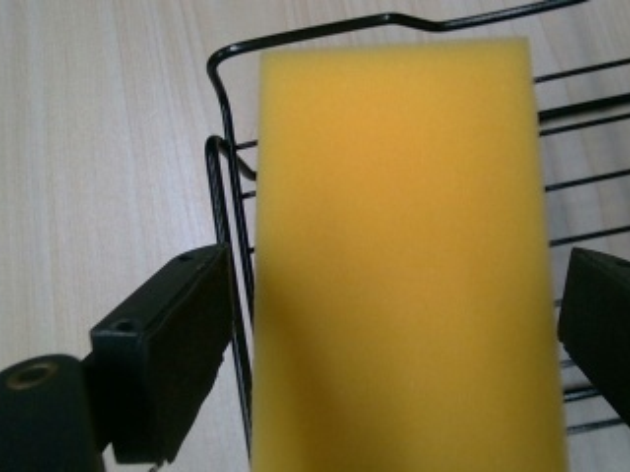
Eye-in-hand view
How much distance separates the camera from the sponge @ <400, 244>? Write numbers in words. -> Ninety-seven millimetres.
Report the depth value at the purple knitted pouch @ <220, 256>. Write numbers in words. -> Purple knitted pouch not found.
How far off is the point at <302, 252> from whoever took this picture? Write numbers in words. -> One hundred millimetres.
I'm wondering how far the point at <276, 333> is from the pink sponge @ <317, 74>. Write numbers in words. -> Pink sponge not visible.
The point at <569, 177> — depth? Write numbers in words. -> One hundred fifty-eight millimetres.
